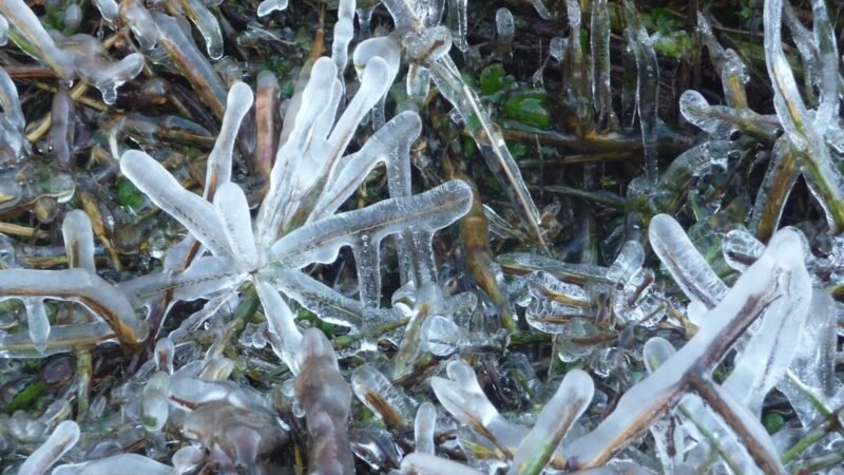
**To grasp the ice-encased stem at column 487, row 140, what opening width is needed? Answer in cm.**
approximately 0.8 centimetres

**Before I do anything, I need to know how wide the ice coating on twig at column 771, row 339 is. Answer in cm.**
approximately 1.1 centimetres

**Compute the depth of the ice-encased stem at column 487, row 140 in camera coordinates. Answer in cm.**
approximately 44.9 centimetres

